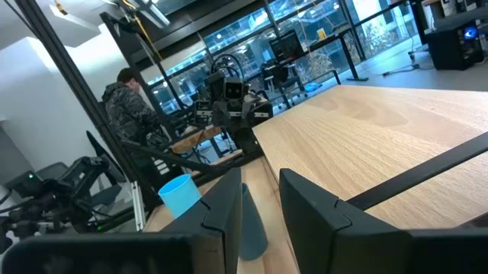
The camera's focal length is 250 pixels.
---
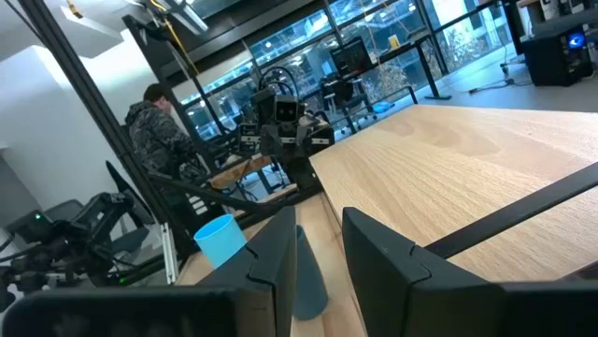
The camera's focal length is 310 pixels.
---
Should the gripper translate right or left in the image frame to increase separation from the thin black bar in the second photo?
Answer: Left
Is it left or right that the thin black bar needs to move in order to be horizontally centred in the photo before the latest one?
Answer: Left
